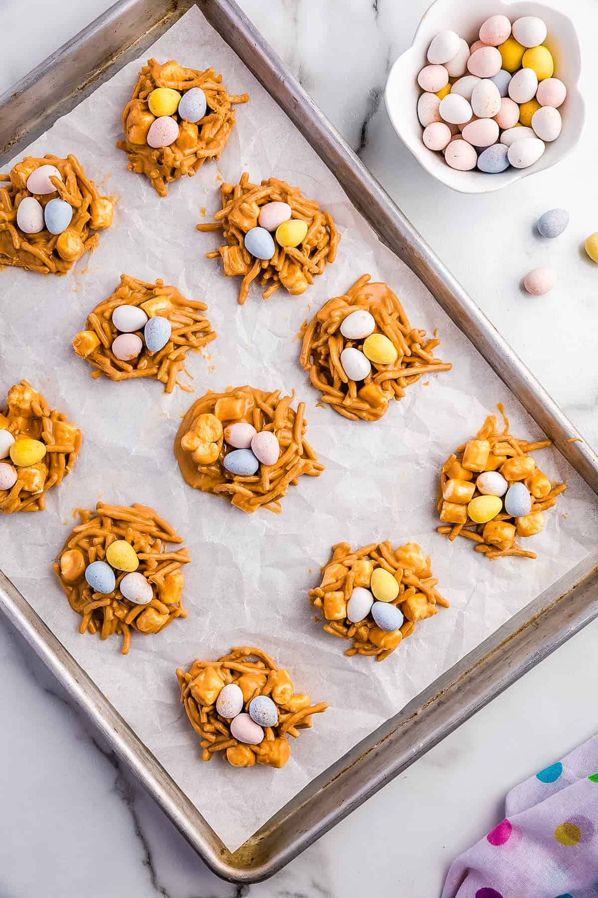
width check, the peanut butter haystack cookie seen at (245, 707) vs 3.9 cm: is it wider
Yes

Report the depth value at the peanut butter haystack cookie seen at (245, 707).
Approximately 66.2 cm

